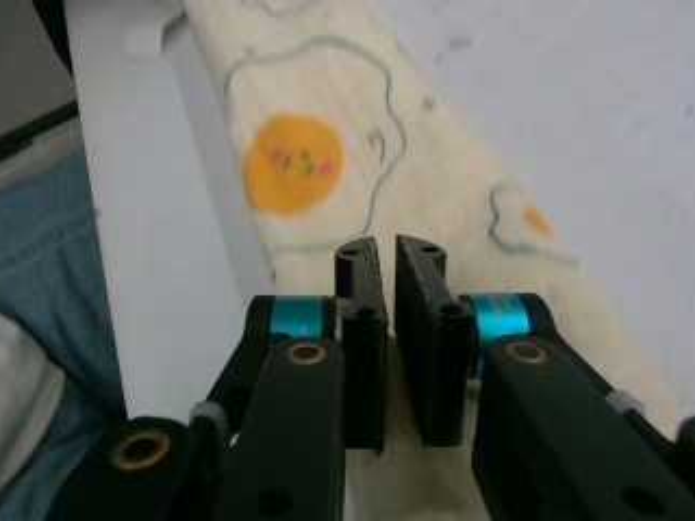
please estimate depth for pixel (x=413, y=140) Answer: 16 centimeters
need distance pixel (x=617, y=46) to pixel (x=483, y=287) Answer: 11 centimeters
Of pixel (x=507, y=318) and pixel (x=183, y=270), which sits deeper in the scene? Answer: Pixel (x=183, y=270)
